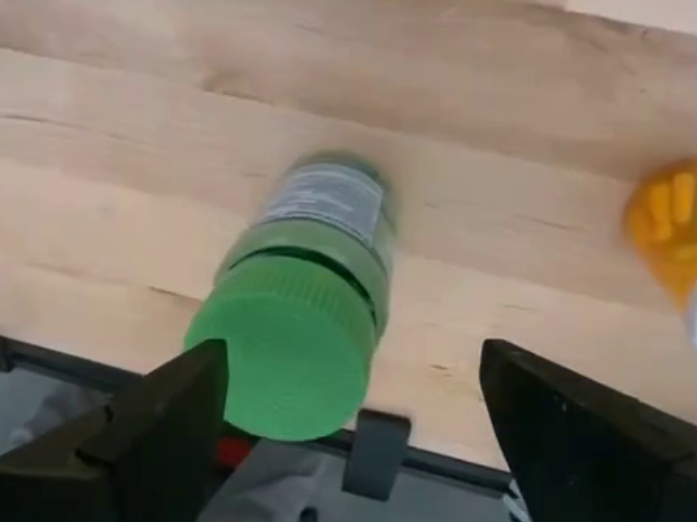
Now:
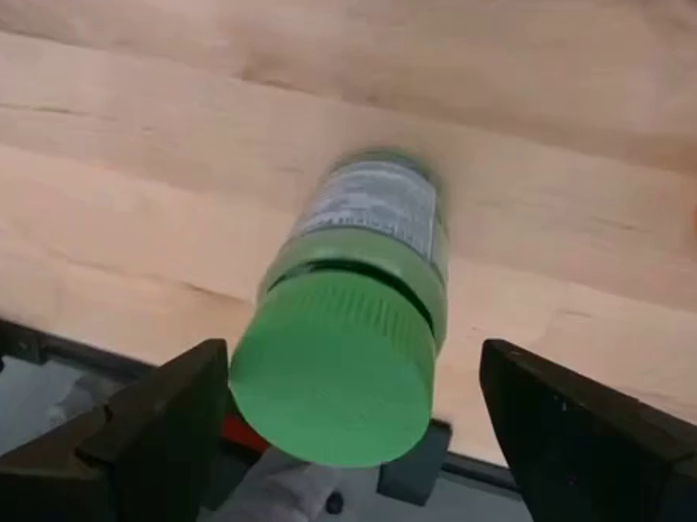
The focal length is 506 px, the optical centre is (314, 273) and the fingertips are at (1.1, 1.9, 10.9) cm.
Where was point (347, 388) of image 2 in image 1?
[294, 362]
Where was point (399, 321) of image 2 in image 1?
[342, 305]
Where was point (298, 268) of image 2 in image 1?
[248, 255]
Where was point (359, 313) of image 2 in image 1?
[305, 296]
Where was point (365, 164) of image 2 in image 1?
[317, 166]
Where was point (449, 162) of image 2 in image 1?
[398, 167]
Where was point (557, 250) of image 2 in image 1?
[497, 247]
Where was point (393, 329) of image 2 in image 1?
[335, 306]
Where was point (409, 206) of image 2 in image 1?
[356, 202]
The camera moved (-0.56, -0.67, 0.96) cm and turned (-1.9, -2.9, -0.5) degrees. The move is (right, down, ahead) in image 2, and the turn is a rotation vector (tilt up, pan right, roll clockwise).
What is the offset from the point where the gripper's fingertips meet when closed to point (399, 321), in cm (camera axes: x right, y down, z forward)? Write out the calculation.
In image 1: (342, 305)
Lens distortion: small
Corrected for the turn = (342, 305) rotated by (1.9, 2.9, 0.5) degrees = (368, 289)
Parallax in y = 289 - 321 = -32 px
Pixels from centre = 289 - 273 = 16 px
Depth = (focal length · move down - pixels from centre · move ahead) / parallax = (506 · (-0.67) - 16 · 0.96) / (-32) = (-339.02 - 15.36) / (-32) = -354.38 / (-32) = 11.1 cm
Right of the camera = (x - centre x) · depth / focal length = (399 - 314) · 11.1 / 506 = 1.9 cm
Down from the camera = (y - centre y) · depth / focal length = (321 - 273) · 11.1 / 506 = 1.1 cm
From the fingertips = (right, down, depth) - fingertips = (1.9, 1.1, 11.1) - (1.1, 1.9, 10.9) = (0.8, -0.8, 0.2) cm
Between the fingers? yes
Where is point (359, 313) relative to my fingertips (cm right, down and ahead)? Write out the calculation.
In image 1: (305, 296)
Lens distortion: small
Corrected for the turn = (305, 296) rotated by (1.9, 2.9, 0.5) degrees = (330, 279)
Parallax in y = 279 - 313 = -34 px
Pixels from centre = 279 - 273 = 6 px
Depth = (focal length · move down - pixels from centre · move ahead) / parallax = (506 · (-0.67) - 6 · 0.96) / (-34) = (-339.02 - 5.76) / (-34) = -344.78 / (-34) = 10.1 cm
Right of the camera = (x - centre x) · depth / focal length = (359 - 314) · 10.1 / 506 = 0.9 cm
Down from the camera = (y - centre y) · depth / focal length = (313 - 273) · 10.1 / 506 = 0.8 cm
From the fingertips = (right, down, depth) - fingertips = (0.9, 0.8, 10.1) - (1.1, 1.9, 10.9) = (-0.2, -1.1, -0.8) cm
Between the fingers? maybe
